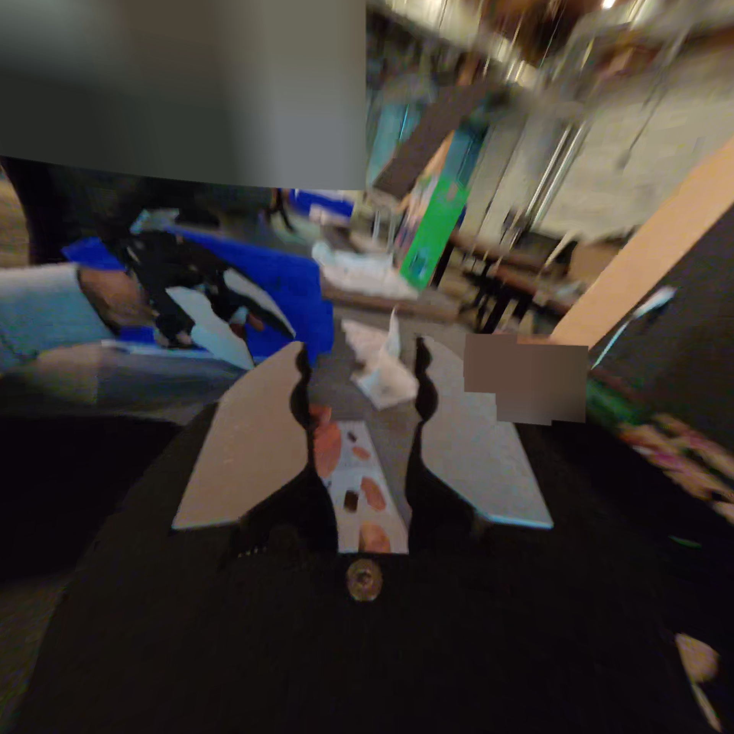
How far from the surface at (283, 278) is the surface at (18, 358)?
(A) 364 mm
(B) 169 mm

(A) 364 mm

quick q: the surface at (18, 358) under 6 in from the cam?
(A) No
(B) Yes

(A) No

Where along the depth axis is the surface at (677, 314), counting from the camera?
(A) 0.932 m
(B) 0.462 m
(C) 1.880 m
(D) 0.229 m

(D) 0.229 m

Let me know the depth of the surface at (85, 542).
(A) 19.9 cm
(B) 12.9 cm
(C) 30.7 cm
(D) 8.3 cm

(A) 19.9 cm

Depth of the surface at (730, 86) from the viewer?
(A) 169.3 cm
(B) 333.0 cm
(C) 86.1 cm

(B) 333.0 cm

